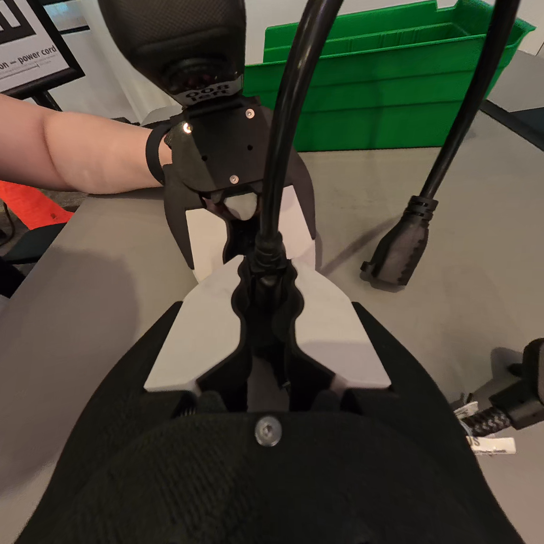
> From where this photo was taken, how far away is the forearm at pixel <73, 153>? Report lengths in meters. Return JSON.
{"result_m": 0.277}
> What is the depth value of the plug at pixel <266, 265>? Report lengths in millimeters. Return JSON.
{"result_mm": 122}
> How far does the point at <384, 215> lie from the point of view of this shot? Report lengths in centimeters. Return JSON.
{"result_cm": 23.1}
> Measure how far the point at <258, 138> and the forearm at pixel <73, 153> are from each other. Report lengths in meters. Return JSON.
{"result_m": 0.271}
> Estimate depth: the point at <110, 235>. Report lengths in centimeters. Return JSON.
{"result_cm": 27.2}
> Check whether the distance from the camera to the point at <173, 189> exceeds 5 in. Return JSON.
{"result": true}
